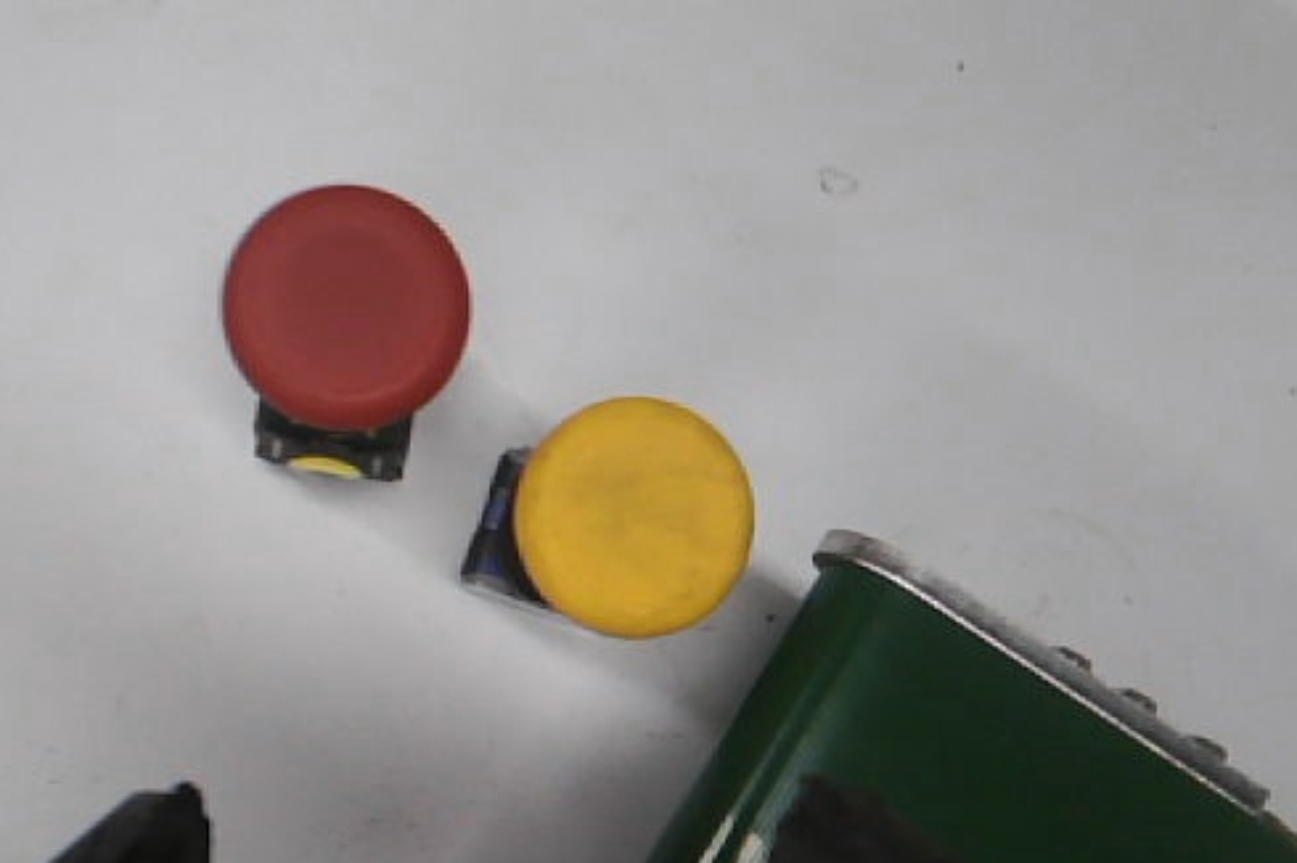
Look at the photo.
- Measuring x from the photo's centre, increasing to the right, is the red button at (x=348, y=284)'s horizontal error positive or negative?
= negative
- After swapping the yellow dome-capped push button at (x=636, y=509) with the red button at (x=348, y=284), is the red button at (x=348, y=284) on the left or right side of the yellow dome-capped push button at (x=636, y=509), as seen by the camera?
= right
- If the items were numbered upward starting from the bottom of the picture, which of the red button at (x=348, y=284) or the yellow dome-capped push button at (x=636, y=509) gets the larger number?
= the red button
